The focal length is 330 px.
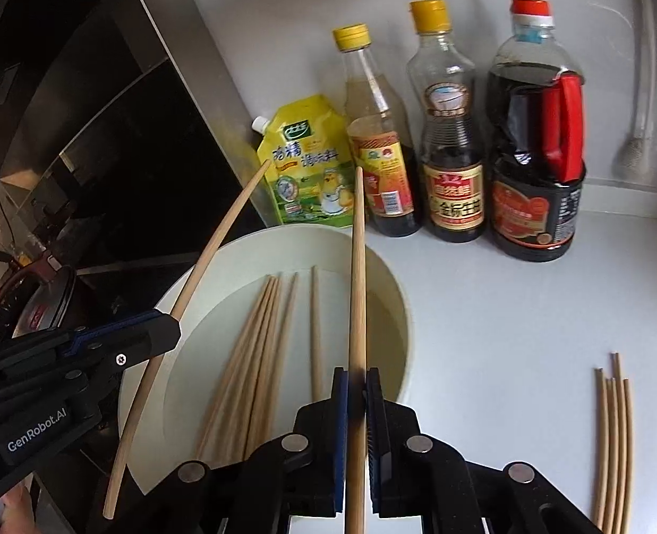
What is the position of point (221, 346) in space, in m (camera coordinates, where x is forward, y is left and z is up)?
(0.334, 0.117, -0.083)

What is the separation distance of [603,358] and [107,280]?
87.1 cm

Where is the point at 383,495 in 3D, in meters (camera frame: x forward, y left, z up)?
(0.060, -0.012, -0.051)

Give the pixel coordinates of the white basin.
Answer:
(177, 293)

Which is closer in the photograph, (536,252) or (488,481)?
(488,481)

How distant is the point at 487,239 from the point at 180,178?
393mm

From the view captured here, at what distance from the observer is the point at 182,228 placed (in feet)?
1.57

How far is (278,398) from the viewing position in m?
0.27

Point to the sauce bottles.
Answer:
(453, 144)

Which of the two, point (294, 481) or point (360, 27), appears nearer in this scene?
point (294, 481)

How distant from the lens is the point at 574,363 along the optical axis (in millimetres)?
215

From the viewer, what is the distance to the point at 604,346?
0.694 feet

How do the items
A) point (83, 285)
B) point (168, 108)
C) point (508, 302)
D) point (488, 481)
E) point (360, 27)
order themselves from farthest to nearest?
point (83, 285) → point (168, 108) → point (508, 302) → point (360, 27) → point (488, 481)

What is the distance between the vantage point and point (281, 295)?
351 mm

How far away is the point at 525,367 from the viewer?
0.23 metres

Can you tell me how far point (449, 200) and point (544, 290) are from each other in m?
0.13

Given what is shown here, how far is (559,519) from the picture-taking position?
1.58 inches

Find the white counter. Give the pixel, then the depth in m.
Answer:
(500, 347), 0.255 m

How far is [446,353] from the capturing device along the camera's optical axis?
0.27 meters

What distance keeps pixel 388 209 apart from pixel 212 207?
236 millimetres
